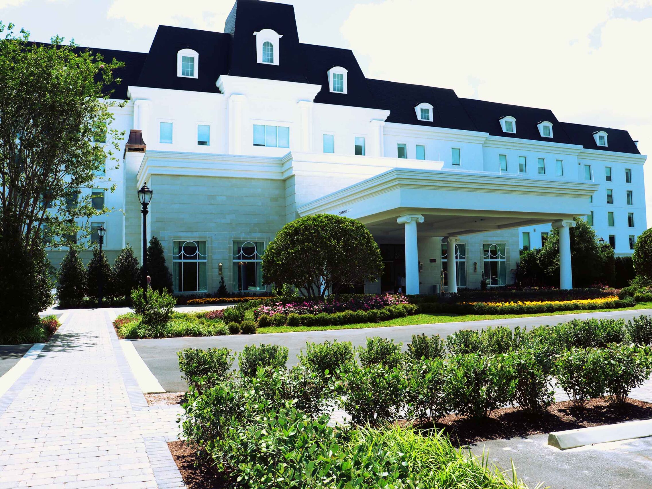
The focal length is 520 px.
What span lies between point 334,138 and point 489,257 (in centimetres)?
1497

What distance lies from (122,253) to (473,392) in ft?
96.0

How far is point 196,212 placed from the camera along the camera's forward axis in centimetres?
3042

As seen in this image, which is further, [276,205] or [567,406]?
[276,205]

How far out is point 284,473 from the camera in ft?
10.9

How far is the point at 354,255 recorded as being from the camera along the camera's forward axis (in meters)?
21.2

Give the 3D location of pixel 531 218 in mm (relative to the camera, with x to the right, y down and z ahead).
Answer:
(10968, -1375, 27816)

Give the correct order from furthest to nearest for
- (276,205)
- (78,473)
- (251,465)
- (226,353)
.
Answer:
(276,205) > (226,353) > (78,473) > (251,465)

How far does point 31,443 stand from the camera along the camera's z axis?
19.3ft

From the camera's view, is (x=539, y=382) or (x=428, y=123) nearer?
(x=539, y=382)

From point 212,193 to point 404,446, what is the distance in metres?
27.9

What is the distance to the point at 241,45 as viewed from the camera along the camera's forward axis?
38489mm

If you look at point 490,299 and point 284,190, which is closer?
point 490,299

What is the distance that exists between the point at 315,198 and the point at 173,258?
8.88 metres

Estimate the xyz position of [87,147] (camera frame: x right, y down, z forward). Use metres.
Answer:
(-8.49, -3.46, 18.73)

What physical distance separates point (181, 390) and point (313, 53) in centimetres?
3970

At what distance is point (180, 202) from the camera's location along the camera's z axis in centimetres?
3004

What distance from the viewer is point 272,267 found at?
70.1 ft

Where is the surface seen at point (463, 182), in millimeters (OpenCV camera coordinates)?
(6386, -2864, 24292)

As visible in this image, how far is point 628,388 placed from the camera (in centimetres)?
684

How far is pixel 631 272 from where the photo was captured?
134ft

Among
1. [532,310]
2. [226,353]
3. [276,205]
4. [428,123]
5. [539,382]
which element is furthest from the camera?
[428,123]

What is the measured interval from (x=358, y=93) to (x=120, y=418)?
3955 centimetres
